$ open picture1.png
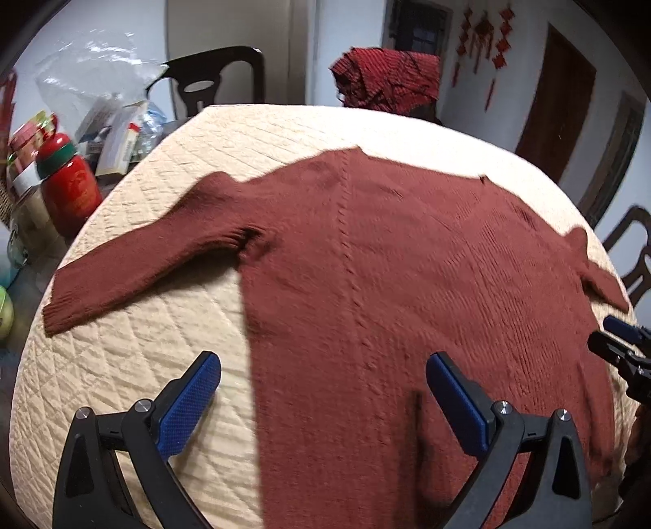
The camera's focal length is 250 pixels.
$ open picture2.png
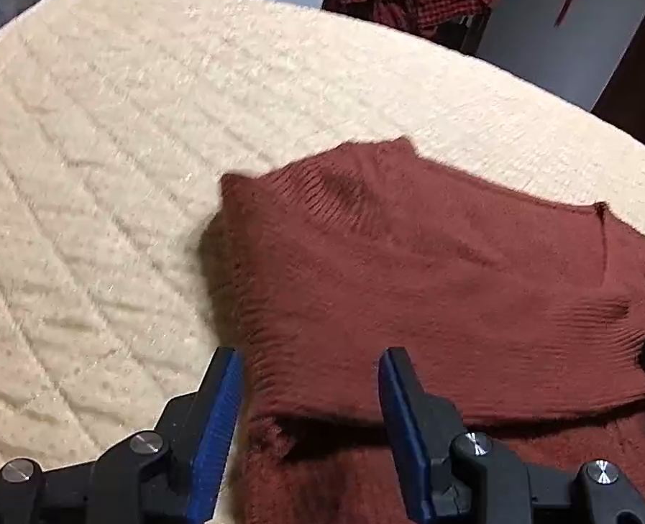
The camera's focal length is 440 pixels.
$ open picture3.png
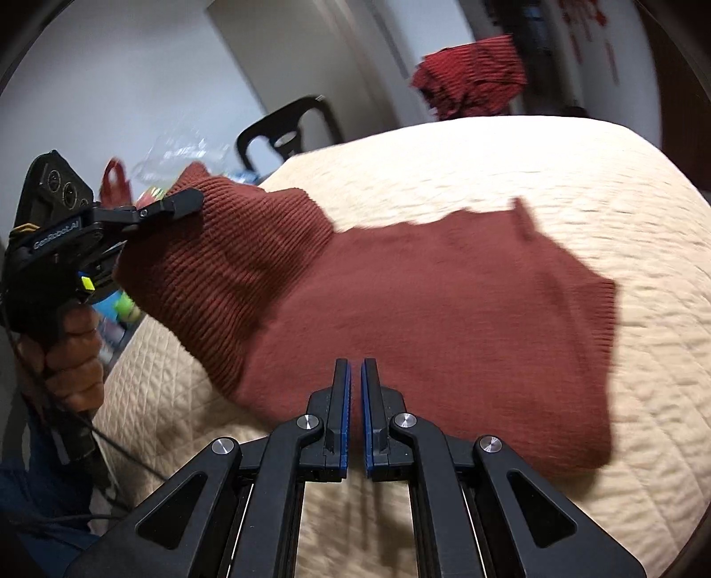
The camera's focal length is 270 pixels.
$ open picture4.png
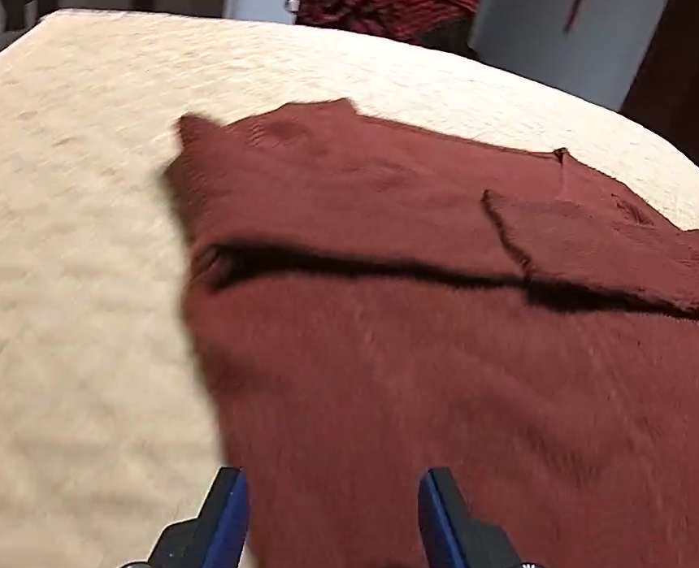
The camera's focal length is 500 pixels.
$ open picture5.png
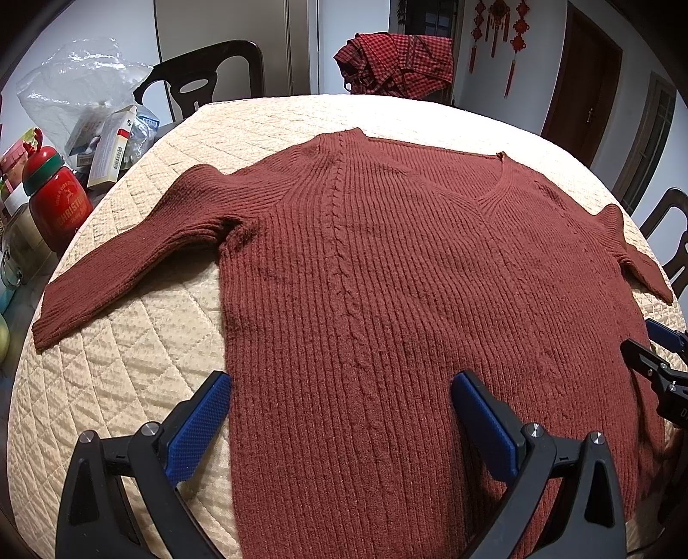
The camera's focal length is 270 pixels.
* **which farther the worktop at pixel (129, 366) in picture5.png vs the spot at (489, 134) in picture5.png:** The spot at (489, 134) in picture5.png.
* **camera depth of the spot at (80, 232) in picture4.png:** 8 in.
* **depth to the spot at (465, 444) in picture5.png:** 4 in.
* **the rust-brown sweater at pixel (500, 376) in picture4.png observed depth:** 7 in.
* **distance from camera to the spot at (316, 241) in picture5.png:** 6 in.
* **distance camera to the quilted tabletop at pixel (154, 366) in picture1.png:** 5 in.
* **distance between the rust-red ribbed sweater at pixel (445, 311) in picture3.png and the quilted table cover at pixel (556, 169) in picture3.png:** 10 in.
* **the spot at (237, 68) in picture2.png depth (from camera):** 12 in.
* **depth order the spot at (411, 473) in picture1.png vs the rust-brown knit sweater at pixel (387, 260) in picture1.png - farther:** The rust-brown knit sweater at pixel (387, 260) in picture1.png.
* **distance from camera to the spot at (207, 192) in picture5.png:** 6 in.
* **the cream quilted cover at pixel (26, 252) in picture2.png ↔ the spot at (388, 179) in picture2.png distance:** 7 in.
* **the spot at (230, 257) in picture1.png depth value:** 7 in.
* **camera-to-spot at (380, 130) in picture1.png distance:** 15 in.
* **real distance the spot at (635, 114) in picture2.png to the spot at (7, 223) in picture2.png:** 113 in.
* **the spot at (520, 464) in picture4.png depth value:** 6 in.
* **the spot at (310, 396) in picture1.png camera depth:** 4 in.
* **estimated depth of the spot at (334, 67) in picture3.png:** 32 in.
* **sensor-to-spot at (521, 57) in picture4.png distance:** 107 in.
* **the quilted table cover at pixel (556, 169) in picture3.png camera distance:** 9 in.
